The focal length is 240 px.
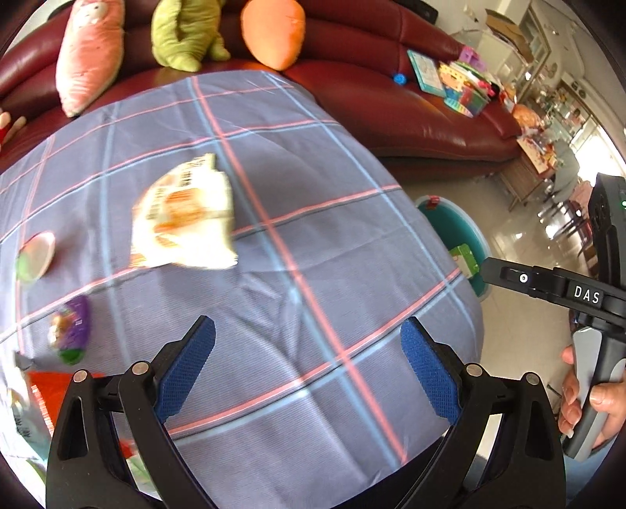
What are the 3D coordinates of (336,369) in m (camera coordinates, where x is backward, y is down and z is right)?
(-0.191, 0.099, 0.026)

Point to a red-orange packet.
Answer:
(51,392)

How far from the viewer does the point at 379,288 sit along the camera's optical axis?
238mm

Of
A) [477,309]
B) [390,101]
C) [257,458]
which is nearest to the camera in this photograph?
[257,458]

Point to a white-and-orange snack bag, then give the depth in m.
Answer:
(184,219), 0.173 m

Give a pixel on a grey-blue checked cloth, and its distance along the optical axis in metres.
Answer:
[313,243], 0.245 metres

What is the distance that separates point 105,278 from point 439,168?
3.830 ft

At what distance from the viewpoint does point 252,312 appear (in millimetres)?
198

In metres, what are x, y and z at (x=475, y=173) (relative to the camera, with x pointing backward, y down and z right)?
(-1.159, -0.502, 1.040)

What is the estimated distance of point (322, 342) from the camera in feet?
0.656

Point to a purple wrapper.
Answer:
(71, 327)

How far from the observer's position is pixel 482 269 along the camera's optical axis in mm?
143

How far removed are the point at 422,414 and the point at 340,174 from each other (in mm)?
302

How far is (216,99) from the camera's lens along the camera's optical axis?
0.347 metres

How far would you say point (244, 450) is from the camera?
14.0cm

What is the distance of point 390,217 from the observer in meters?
0.290

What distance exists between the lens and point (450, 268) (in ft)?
0.907

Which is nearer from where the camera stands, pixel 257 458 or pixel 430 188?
pixel 257 458

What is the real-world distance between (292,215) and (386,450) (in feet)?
0.851

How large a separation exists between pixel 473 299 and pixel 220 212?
315mm

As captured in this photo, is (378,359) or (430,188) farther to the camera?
(430,188)
